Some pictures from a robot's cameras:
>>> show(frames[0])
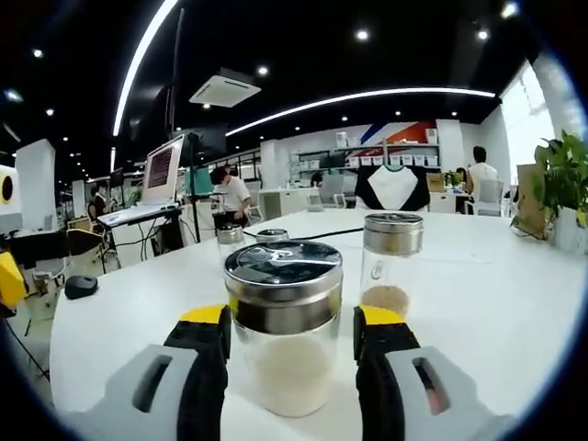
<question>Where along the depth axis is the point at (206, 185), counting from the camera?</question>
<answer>Around 1.657 m.</answer>
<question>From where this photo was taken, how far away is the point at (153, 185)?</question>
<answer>Approximately 0.622 m.</answer>
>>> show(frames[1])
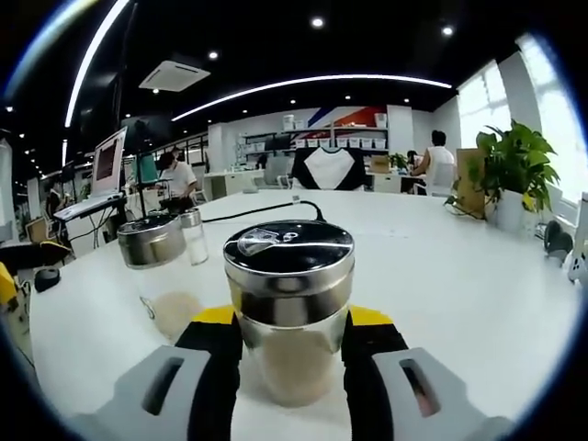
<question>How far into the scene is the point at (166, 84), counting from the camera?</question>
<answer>2.071 m or so.</answer>
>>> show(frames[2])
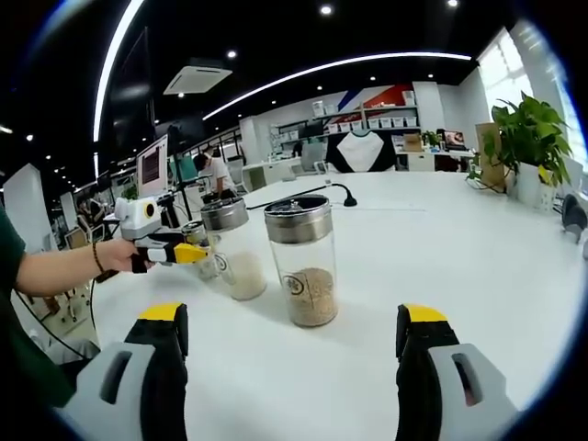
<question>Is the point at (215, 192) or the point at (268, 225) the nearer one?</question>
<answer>The point at (268, 225) is nearer the lens.</answer>
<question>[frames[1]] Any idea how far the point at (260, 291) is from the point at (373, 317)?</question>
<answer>Looks like 0.063 m.</answer>
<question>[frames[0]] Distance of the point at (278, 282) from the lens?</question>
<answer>The depth is 0.063 m.</answer>
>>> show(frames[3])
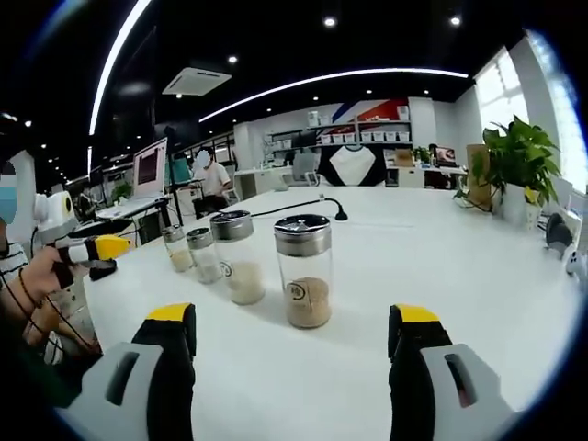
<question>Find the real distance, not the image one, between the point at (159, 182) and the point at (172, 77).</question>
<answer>About 2.669 m, straight-line.</answer>
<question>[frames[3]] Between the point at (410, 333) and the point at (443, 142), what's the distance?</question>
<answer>The distance is about 5.304 m.</answer>
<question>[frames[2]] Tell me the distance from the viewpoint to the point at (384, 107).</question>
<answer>It's 3.751 m away.</answer>
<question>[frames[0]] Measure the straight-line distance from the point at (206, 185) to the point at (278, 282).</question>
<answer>Straight line: 1.809 m.</answer>
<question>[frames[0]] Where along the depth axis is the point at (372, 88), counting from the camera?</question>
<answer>2.976 m, roughly.</answer>
